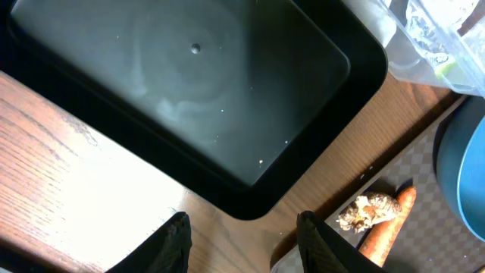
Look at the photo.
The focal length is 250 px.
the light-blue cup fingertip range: 0.240 m
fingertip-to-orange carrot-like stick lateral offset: Right by 0.148 m
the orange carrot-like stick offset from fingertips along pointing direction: 0.120 m
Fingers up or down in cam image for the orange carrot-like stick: Down
